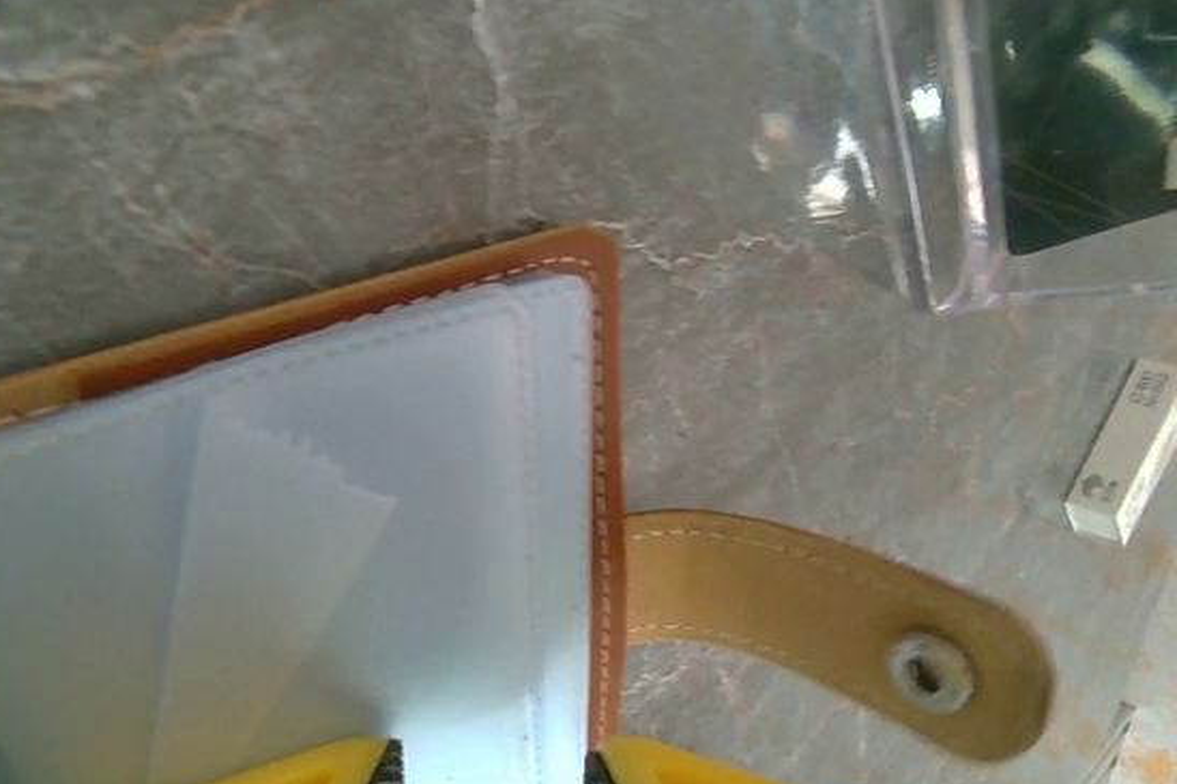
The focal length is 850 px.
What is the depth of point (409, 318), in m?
0.080
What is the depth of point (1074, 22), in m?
0.121
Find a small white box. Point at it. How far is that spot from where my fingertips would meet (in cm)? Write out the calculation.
Where the fingertips would meet: pixel (490, 774), depth: about 9.4 cm
Small white box: pixel (1117, 480), depth: about 26.6 cm
Forward = object depth - fingertip depth = 26.6 - 9.4 = 17.2 cm
Right of the fingertips: about 20.2 cm
Down from the fingertips: about -2.9 cm
Total distance = sqrt(forward^2 + right^2 + down^2) = sqrt(17.2^2 + 20.2^2 + (-2.9)^2) = 26.7 cm
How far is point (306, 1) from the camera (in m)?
0.068
